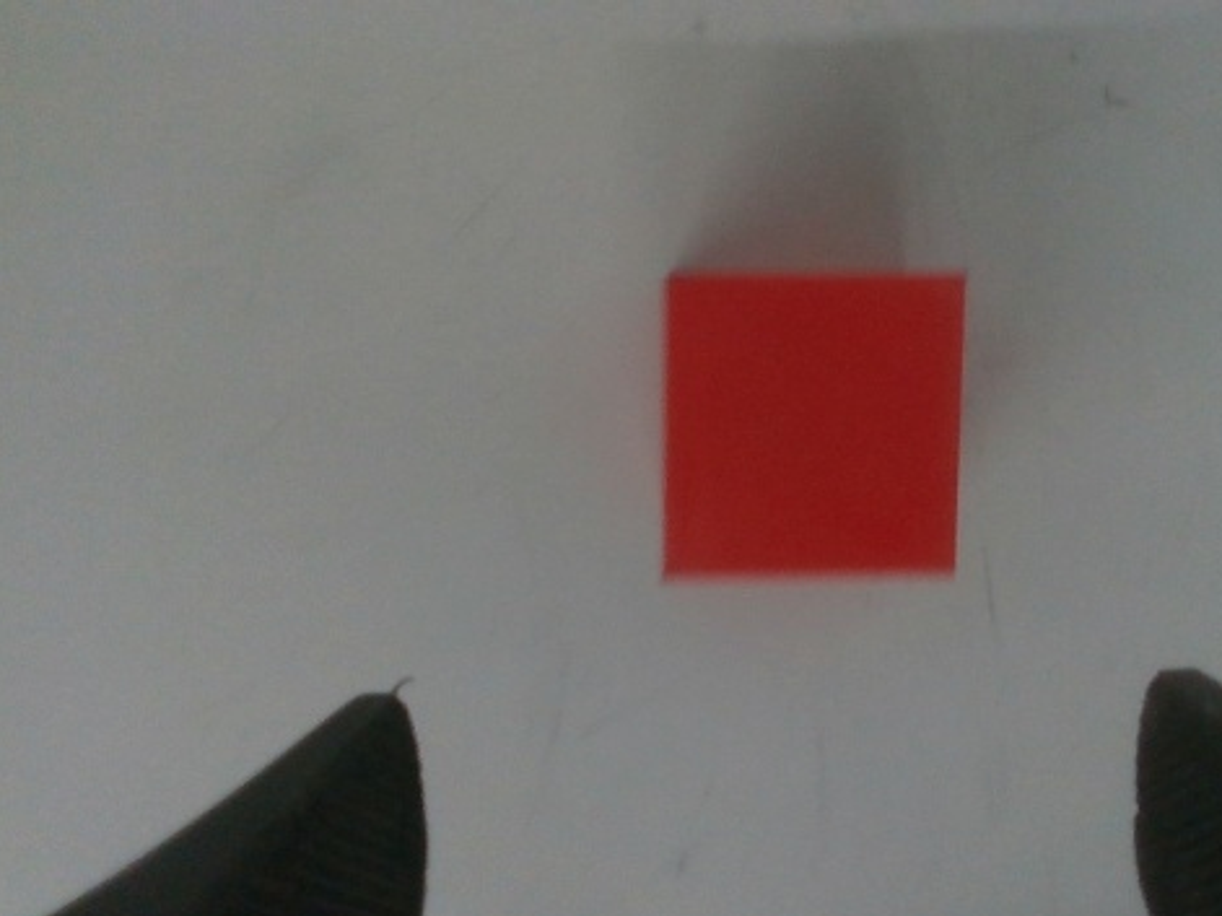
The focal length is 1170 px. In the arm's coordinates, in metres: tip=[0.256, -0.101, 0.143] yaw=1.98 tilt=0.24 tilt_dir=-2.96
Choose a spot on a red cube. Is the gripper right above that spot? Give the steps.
Red cube: pixel (813, 359)
Going straight down, the gripper lands at: (749, 574)
Gap right in the image ≈ 0.012 m
Gap up in the image ≈ 0.036 m
Image right, in the arm's axes = (cos(yaw), sin(yaw)) = (cos(1.98), sin(1.98)) = (-0.398, 0.917)
Image up, in the arm's axes = (-sin(yaw), cos(yaw)) = (-0.917, -0.398)
Move = gap right · image right + gap up · image up = 0.012 · (-0.398, 0.917) + 0.036 · (-0.917, -0.398) = (-0.038, -0.003) m
Goal = tip + move = (0.256, -0.101) + (-0.038, -0.003) = (0.218, -0.104) m
Length of the move = √((-0.038)² + (-0.003)²) = 0.038 m
Lined up (within 0.02 m)? 0.038 ≥ 0.02, so no
